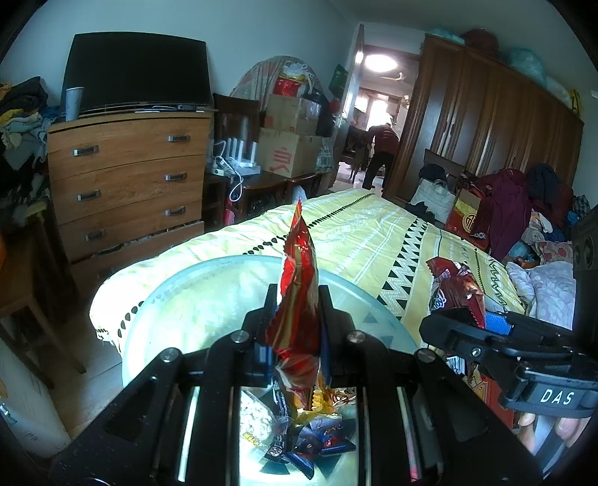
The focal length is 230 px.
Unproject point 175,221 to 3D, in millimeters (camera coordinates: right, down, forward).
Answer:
(-600, -80, 1036)

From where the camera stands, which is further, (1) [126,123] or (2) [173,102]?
(2) [173,102]

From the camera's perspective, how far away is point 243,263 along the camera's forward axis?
0.33m

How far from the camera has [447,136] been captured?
1.58 m

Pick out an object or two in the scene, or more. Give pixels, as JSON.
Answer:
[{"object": "crinkly red foil snack packet", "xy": [299, 295]}]

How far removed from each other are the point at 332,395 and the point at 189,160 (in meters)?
1.06

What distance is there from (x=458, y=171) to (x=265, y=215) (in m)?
1.76

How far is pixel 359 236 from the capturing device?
2.540ft

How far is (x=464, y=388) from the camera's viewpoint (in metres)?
0.04

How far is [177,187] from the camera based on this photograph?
38.00 inches

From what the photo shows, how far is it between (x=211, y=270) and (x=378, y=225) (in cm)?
76.0

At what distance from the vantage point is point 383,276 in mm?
608

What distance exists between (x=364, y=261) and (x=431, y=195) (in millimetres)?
1378

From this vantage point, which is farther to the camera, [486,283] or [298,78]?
[298,78]

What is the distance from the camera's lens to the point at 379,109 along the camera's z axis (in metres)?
3.93

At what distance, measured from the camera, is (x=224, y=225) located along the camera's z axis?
1.46m

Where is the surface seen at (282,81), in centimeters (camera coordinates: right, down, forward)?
(-10.6, -122.9, 149.9)

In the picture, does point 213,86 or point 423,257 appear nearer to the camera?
point 423,257
